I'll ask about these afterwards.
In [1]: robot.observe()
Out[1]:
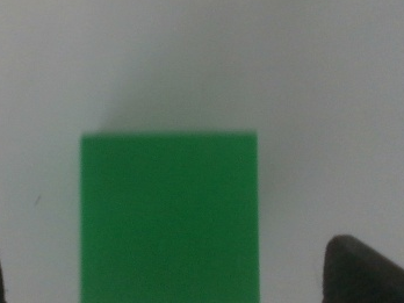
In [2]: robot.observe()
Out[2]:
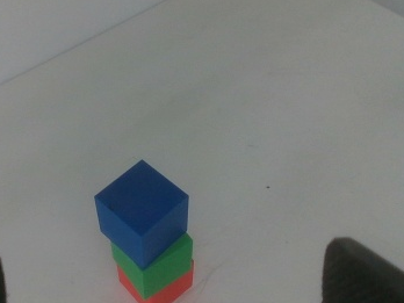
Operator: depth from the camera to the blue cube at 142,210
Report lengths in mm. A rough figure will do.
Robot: 374
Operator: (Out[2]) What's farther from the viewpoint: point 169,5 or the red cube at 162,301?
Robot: point 169,5
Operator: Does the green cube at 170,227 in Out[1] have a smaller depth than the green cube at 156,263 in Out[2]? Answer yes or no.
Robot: yes
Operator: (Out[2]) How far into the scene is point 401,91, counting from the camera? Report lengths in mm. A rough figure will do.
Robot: 675
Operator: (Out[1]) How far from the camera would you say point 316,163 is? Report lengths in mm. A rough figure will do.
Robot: 198
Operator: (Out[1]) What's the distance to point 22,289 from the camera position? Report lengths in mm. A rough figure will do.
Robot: 186
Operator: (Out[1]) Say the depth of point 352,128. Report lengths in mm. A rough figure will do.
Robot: 199
